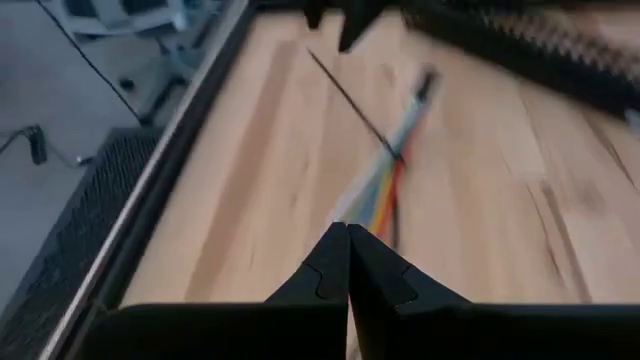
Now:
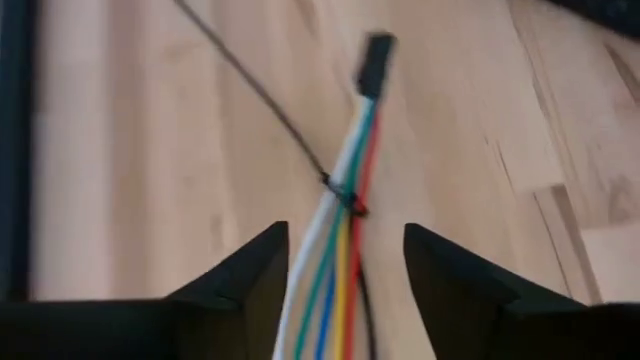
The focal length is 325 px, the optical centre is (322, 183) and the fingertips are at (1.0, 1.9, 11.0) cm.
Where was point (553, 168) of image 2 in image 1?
[540, 164]
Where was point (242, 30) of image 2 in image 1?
[348, 74]
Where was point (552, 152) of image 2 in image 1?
[540, 158]
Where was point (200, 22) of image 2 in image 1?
[325, 68]
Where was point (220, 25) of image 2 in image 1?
[336, 71]
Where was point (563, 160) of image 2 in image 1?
[548, 164]
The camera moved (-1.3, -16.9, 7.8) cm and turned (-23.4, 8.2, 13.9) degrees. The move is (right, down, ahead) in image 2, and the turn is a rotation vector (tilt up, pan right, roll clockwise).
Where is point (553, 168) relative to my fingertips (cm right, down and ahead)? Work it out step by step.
Same point in image 1: (540, 164)
Lens distortion: small
Corrected for the turn = (540, 164) rotated by (23.4, -8.2, -13.9) degrees = (476, -24)
Parallax in y = -24 - 168 = -192 px
Pixels from centre = -24 - 183 = -207 px
Depth = (focal length * move down - pixels from centre * move ahead) / parallax = (325 * (-16.9) - (-207) * 7.8) / (-192) = (-5492.5 - (-1614.6)) / (-192) = -3877.9 / (-192) = 20.2 cm
Right of the camera = (x - centre x) * depth / focal length = (553 - 322) * 20.2 / 325 = 14.4 cm
Down from the camera = (y - centre y) * depth / focal length = (168 - 183) * 20.2 / 325 = -0.9 cm
Offset = (right, down, depth) - fingertips = (14.4, -0.9, 20.2) - (1.0, 1.9, 11.0) = (13.4, -2.8, 9.2) cm
Between the fingers? no
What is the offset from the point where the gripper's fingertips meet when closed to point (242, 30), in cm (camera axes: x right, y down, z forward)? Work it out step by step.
Same point in image 1: (348, 74)
Lens distortion: small
Corrected for the turn = (348, 74) rotated by (23.4, -8.2, -13.9) degrees = (248, -107)
Parallax in y = -107 - 30 = -137 px
Pixels from centre = -107 - 183 = -290 px
Depth = (focal length * move down - pixels from centre * move ahead) / parallax = (325 * (-16.9) - (-290) * 7.8) / (-137) = (-5492.5 - (-2262)) / (-137) = -3230.5 / (-137) = 23.6 cm
Right of the camera = (x - centre x) * depth / focal length = (242 - 322) * 23.6 / 325 = -5.8 cm
Down from the camera = (y - centre y) * depth / focal length = (30 - 183) * 23.6 / 325 = -11.1 cm
Offset = (right, down, depth) - fingertips = (-5.8, -11.1, 23.6) - (1.0, 1.9, 11.0) = (-6.8, -13.0, 12.6) cm
Between the fingers? no
